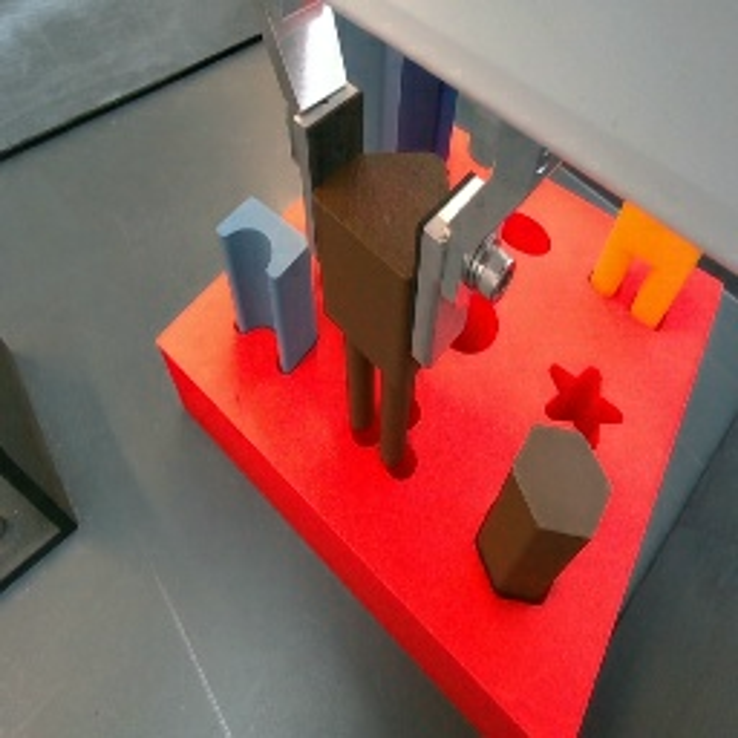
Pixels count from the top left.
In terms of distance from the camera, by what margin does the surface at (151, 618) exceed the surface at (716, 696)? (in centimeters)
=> 4.5 centimetres.
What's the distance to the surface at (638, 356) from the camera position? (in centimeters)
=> 23.7 centimetres.
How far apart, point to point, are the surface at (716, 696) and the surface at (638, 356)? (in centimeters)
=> 11.9 centimetres.
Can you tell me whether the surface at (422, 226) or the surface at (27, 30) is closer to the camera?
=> The surface at (422, 226).
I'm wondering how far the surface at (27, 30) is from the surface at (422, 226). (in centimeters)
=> 45.1 centimetres.
